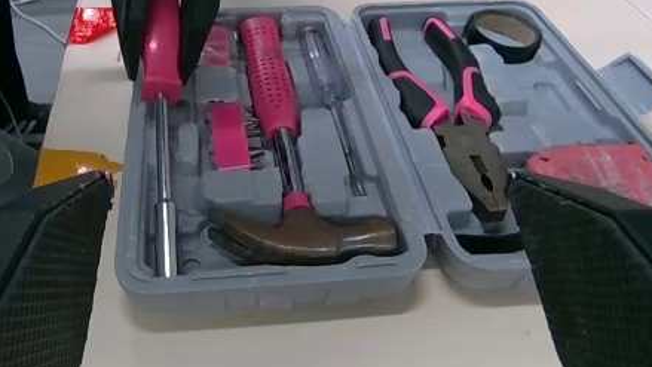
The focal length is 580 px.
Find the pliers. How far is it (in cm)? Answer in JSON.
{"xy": [476, 161], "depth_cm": 26.4}
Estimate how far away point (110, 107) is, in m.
0.310
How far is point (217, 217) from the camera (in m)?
0.238
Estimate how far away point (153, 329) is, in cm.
21.6
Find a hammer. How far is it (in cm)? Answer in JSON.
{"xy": [305, 241], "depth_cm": 22.8}
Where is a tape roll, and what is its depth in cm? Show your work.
Position in the image: (489, 26)
Endpoints: (471, 17), (536, 50)
Size in the image = √((536 − 471)² + (50 − 17)²) = 73 px
Actual size ≈ 4.3 cm
Depth = focal length × actual size / size in the image = 580 × 4.3 / 73 = 34.2 cm
